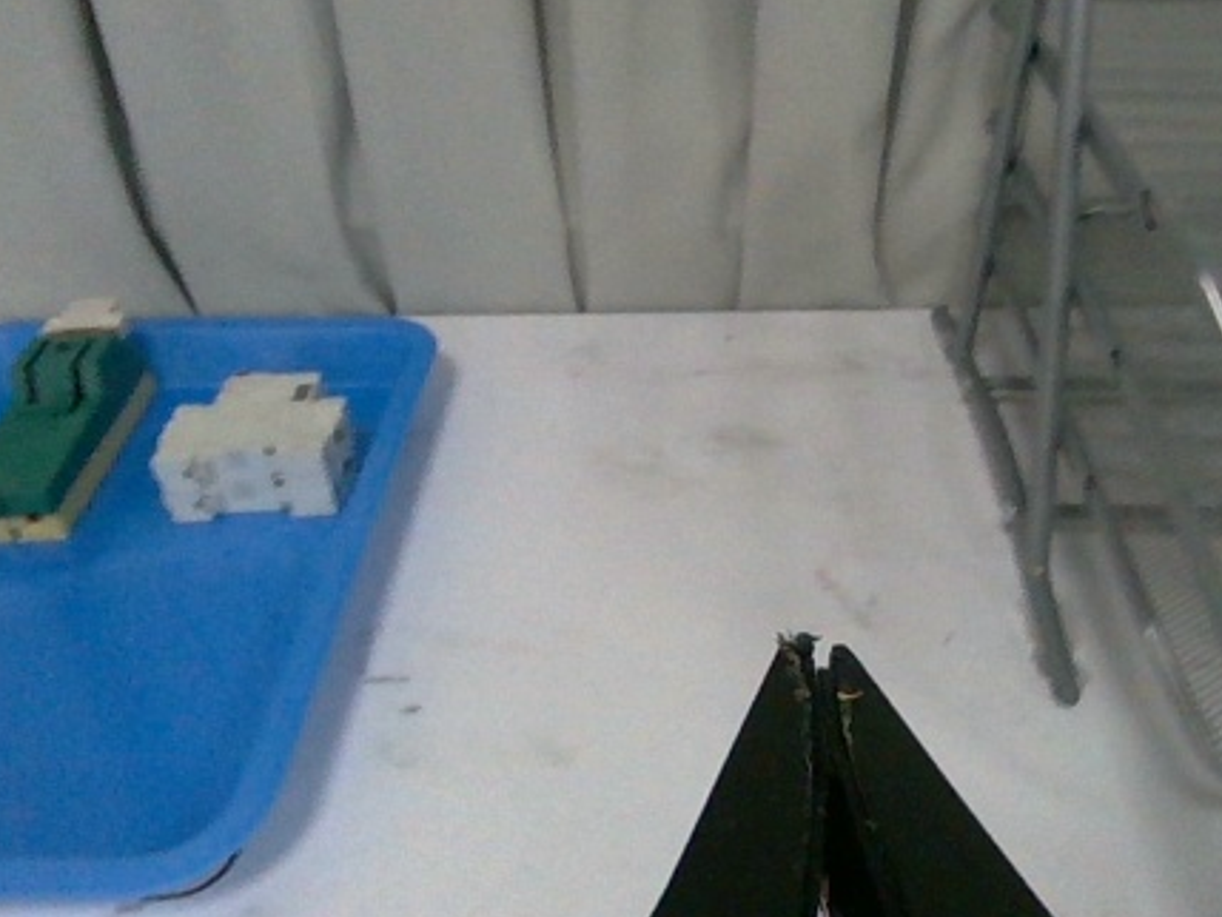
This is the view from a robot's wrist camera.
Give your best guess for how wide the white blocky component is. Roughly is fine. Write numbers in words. eight centimetres
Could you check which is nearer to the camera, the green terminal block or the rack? the rack
